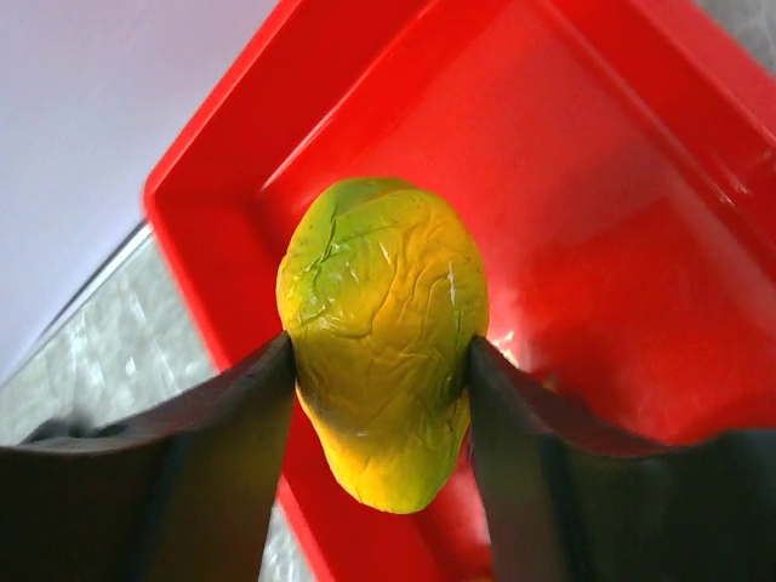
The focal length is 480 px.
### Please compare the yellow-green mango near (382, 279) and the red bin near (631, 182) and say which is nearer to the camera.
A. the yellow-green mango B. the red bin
A. the yellow-green mango

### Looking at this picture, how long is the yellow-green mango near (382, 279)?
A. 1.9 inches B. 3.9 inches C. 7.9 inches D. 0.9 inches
B. 3.9 inches

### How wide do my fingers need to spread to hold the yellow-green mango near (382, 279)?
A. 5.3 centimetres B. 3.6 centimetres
A. 5.3 centimetres

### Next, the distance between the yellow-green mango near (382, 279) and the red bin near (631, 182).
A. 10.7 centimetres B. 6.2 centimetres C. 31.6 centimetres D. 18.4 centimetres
D. 18.4 centimetres

